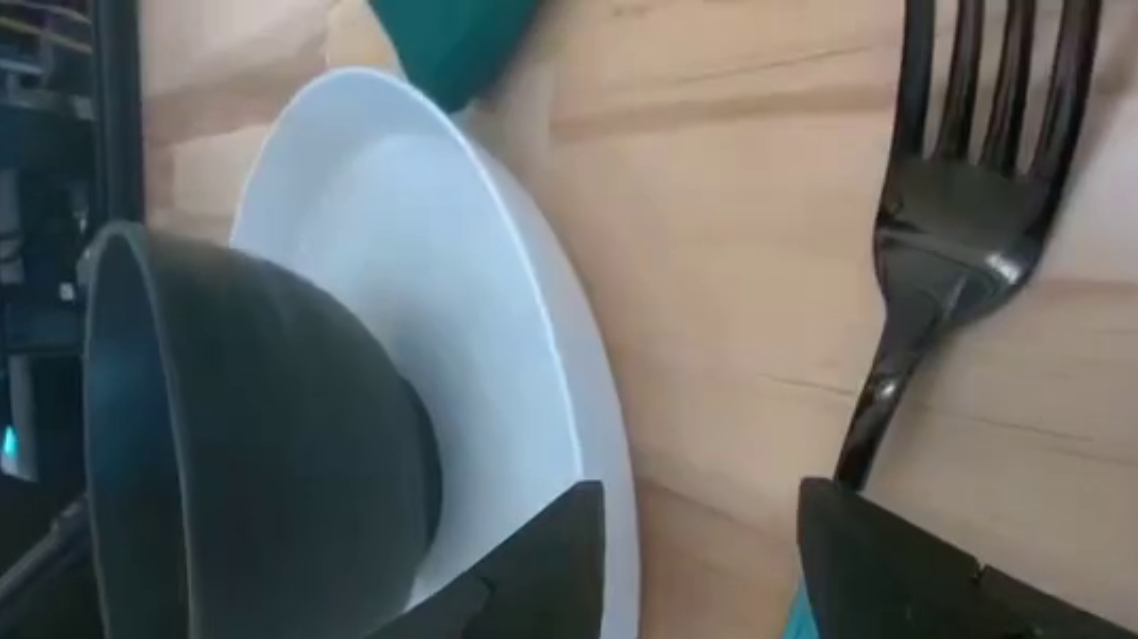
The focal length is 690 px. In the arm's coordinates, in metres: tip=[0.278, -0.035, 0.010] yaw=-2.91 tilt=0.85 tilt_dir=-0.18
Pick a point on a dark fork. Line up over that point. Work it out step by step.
Dark fork: pixel (954, 234)
Where the gripper would land: (796, 479)
Gap right in the image ≈ 0.030 m
Gap up in the image ≈ 0.040 m
Image right, in the arm's axes = (cos(yaw), sin(yaw)) = (cos(-2.91), sin(-2.91)) = (-0.973, -0.230)
Image up, in the arm's axes = (-sin(yaw), cos(yaw)) = (0.230, -0.973)
Move = gap right * image right + gap up * image up = 0.030 * (-0.973, -0.230) + 0.040 * (0.230, -0.973) = (-0.020, -0.046) m
Target = tip + move = (0.278, -0.035) + (-0.020, -0.046) = (0.258, -0.081) m
Distance to move = sqrt((-0.020)^2 + (-0.046)^2) = 0.050 m
Already lined up (within 0.02 m)? 0.050 >= 0.02, so no
